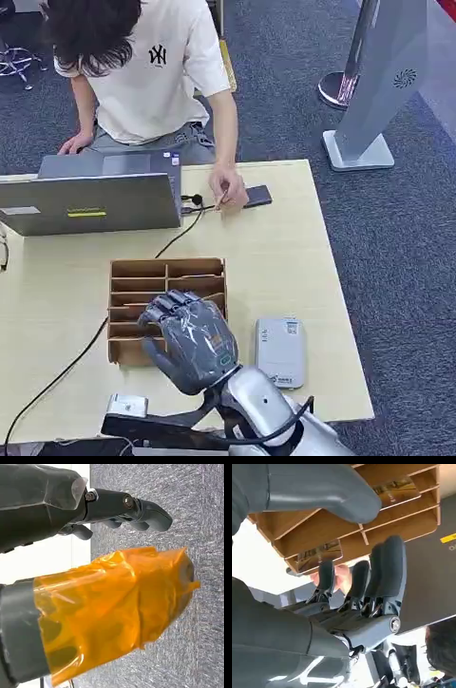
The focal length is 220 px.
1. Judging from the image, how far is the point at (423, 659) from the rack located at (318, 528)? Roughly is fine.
1900 mm
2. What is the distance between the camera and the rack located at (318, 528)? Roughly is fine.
274 mm
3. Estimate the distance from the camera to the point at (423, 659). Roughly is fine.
1837 mm
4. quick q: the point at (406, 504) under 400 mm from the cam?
yes
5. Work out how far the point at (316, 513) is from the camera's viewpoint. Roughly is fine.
283 mm
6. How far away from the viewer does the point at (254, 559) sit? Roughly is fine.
506 mm
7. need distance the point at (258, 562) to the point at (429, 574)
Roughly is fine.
373 mm
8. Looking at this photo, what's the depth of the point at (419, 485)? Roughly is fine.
233 mm
